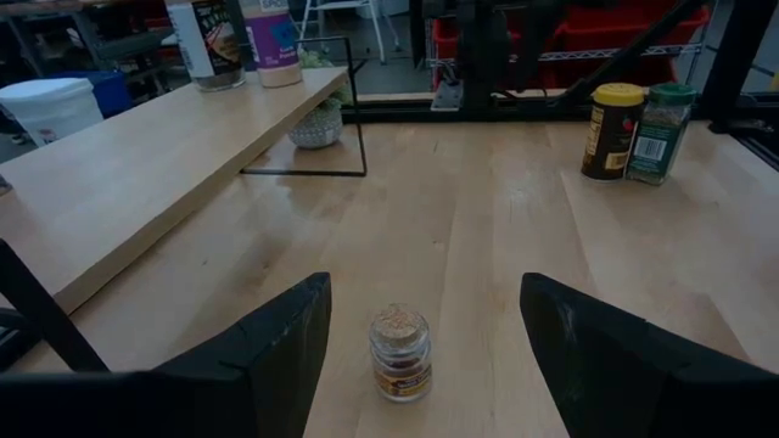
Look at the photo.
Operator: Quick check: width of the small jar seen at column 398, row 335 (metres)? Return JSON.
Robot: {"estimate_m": 0.038}
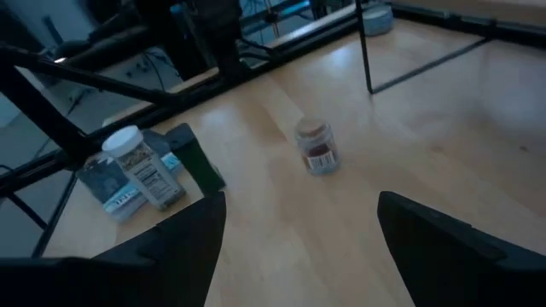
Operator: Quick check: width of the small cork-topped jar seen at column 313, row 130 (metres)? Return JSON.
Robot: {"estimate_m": 0.038}
